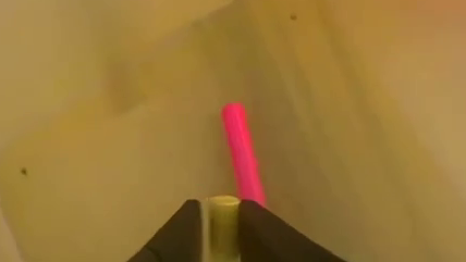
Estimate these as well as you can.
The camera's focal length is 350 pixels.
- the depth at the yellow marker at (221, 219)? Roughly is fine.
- About 11cm
